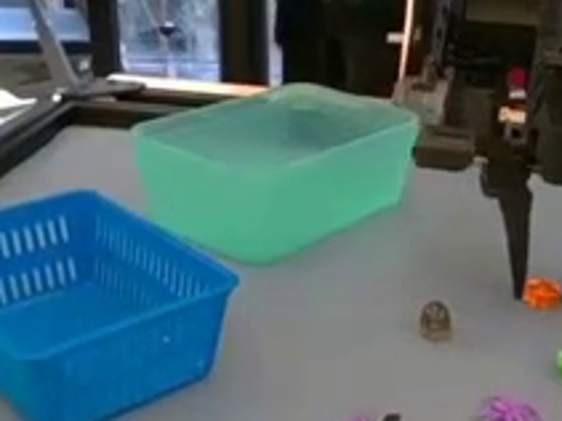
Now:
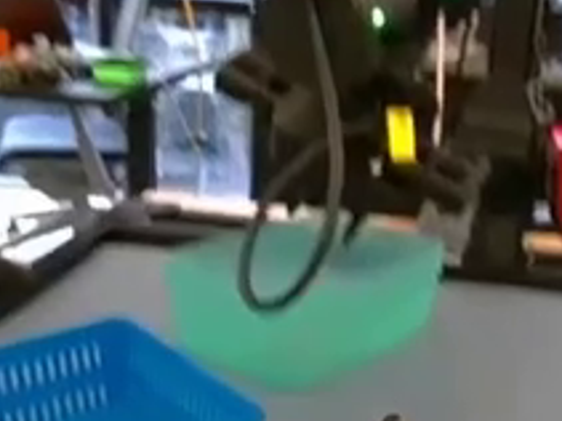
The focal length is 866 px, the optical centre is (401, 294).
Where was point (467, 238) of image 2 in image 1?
[442, 112]
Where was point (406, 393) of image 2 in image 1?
[382, 262]
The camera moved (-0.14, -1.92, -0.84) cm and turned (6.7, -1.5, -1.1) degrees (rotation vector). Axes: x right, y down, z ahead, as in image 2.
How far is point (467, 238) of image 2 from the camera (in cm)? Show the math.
Match in image 1: (442, 112)
Lens distortion: small
With the camera's turn undone = (442, 112) rotated by (-6.7, 1.5, 1.1) degrees = (466, 216)
Disparity in y = 216 - 238 = -22 px
Pixels from centre = 216 - 294 = -78 px
Depth = (focal length * move down - pixels from centre * move ahead) / disparity = (866 * (-1.92) - (-78) * (-0.84)) / (-22) = (-1662.72 - 65.52) / (-22) = -1728.24 / (-22) = 78.6 cm
